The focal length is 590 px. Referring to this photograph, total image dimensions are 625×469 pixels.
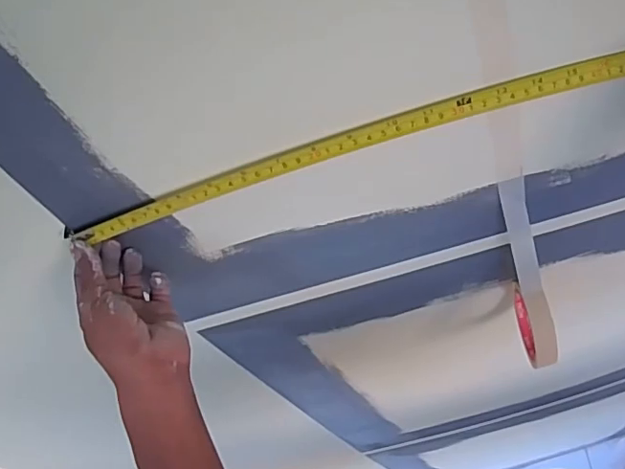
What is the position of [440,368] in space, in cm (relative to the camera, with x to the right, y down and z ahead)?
(17.6, 18.6, 78.4)

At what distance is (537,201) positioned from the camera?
0.475 meters

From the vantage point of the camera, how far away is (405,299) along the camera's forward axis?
0.601m

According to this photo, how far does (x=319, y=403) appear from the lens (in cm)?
83.3

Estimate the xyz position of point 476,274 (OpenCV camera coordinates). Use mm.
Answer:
(163, 40, 572)

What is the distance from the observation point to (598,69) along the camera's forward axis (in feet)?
1.146

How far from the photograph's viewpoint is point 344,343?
2.199ft

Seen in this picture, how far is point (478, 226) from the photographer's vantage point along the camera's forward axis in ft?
1.607

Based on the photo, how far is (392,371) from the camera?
2.523 feet

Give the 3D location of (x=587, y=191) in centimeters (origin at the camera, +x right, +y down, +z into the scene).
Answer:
(23.9, -3.9, 47.3)

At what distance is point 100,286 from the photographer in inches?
15.79

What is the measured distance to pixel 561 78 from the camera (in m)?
0.356
